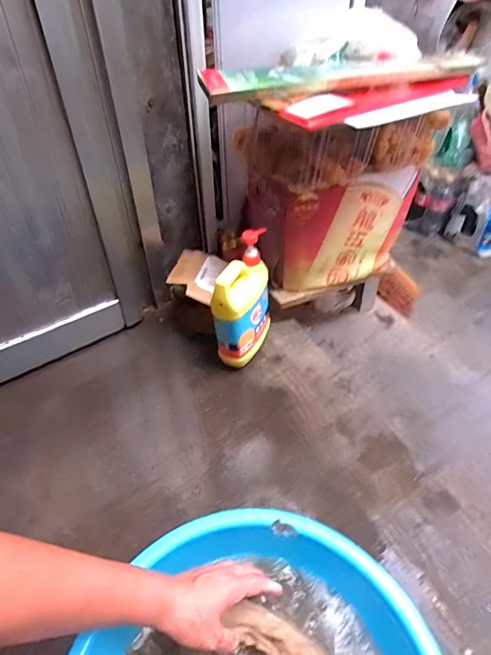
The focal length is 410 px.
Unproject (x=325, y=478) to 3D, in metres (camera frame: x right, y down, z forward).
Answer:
(0.133, 0.251, 0.673)

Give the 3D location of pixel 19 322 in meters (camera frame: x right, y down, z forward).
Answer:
(-0.436, -0.010, 0.788)

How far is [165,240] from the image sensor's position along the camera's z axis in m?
0.968

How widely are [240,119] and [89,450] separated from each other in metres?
0.689

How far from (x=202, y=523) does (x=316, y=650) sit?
0.603 ft

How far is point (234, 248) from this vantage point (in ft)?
3.296

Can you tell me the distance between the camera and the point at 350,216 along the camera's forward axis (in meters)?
0.830

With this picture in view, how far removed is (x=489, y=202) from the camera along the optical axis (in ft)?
4.838

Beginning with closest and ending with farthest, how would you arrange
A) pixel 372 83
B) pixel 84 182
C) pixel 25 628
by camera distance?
pixel 25 628 < pixel 372 83 < pixel 84 182

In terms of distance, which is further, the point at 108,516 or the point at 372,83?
the point at 372,83

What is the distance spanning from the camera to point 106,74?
71.2 cm

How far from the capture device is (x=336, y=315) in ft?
3.768

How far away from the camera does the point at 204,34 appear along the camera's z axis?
2.486ft

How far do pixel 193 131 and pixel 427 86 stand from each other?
449 millimetres

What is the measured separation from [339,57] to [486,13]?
119.4 centimetres

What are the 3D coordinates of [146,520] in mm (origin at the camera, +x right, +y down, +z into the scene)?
(-154, 302, 634)

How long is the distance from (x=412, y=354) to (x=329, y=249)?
41.0cm

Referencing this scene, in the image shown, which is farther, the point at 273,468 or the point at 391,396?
the point at 391,396

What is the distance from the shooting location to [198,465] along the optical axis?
0.704m

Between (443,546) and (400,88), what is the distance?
2.492ft

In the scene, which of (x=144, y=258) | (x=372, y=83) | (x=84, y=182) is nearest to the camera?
(x=372, y=83)

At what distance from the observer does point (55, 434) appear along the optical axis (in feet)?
2.478
